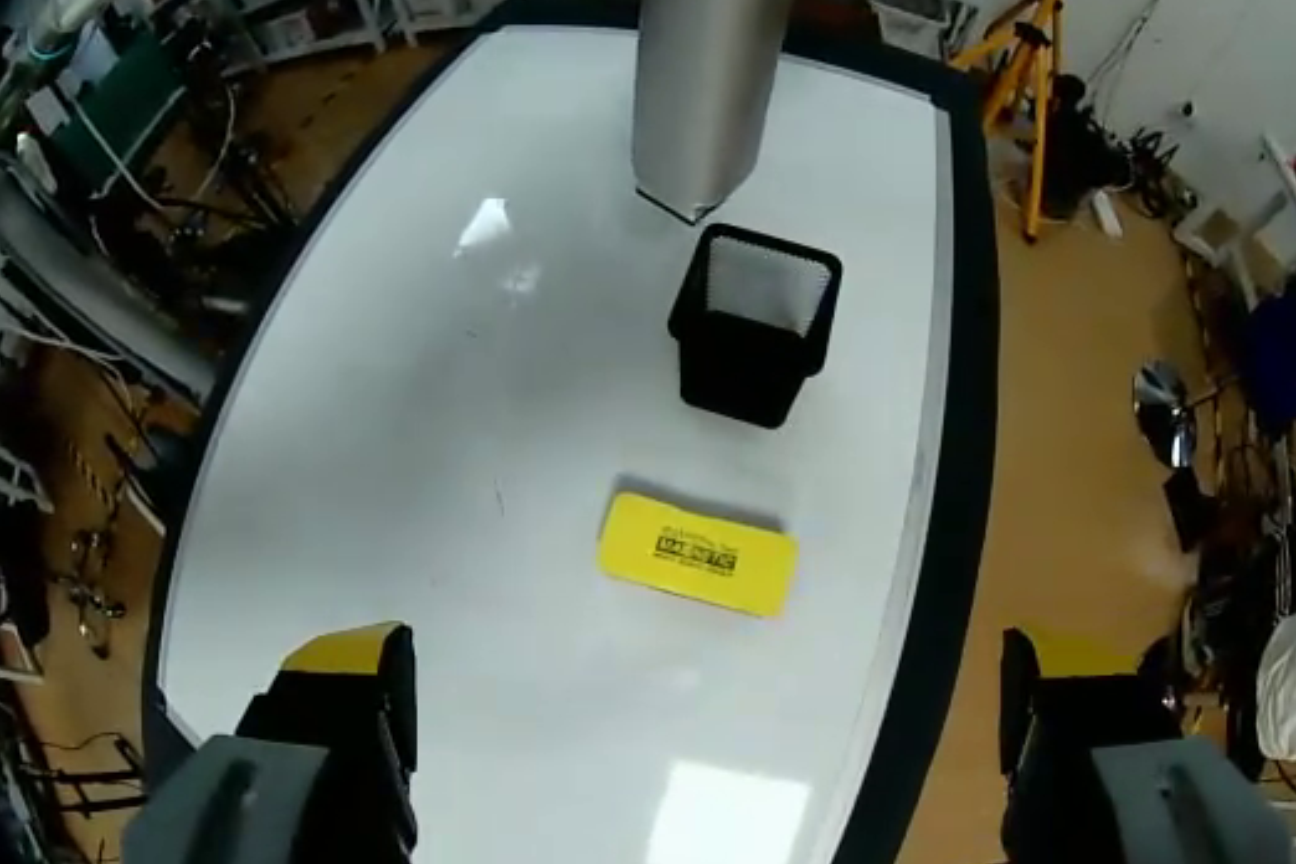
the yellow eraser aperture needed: 0.045 metres
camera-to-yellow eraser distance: 0.285 metres
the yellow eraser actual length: 0.107 metres
